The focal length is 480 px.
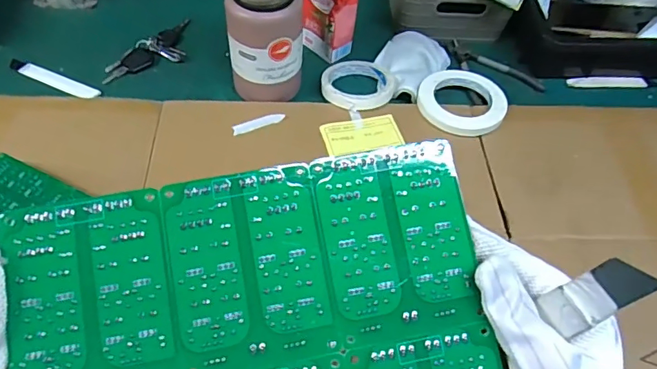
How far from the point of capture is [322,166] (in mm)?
233

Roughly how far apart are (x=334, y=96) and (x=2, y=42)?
0.468m

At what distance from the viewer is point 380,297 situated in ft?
0.731

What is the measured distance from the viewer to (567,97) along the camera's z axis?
2.212ft

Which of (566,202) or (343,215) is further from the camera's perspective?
(566,202)

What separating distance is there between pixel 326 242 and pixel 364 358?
0.179ft

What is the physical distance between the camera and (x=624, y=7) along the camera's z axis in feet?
2.529

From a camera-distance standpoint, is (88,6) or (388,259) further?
(88,6)

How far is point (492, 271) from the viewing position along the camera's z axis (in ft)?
0.715

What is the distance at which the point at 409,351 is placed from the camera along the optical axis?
220 millimetres

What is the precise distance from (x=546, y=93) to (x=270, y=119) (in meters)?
0.384

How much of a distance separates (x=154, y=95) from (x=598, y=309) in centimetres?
58.4

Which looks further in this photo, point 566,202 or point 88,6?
point 88,6

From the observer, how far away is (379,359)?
0.218 m

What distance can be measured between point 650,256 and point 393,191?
0.403 meters

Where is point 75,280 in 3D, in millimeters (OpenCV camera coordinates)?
(-112, 42, 214)

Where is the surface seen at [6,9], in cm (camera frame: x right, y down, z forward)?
(-47.0, -25.6, 70.8)

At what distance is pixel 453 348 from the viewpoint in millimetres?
221

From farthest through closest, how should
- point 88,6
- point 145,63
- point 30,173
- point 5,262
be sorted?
point 88,6 > point 145,63 > point 30,173 > point 5,262

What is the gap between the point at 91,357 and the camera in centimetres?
20.8

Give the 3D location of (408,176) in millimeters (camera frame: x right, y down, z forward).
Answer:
(39, -4, 234)

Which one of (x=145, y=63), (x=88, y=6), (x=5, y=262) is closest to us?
(x=5, y=262)
